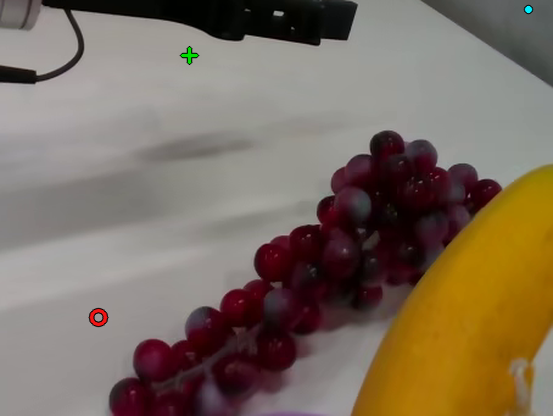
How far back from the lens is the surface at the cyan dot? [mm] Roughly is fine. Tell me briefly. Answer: Its depth is about 659 mm.
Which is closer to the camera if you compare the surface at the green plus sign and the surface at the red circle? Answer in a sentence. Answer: The closer one is the surface at the red circle.
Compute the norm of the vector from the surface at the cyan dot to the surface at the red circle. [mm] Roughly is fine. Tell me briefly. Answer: Looks like 486 mm.
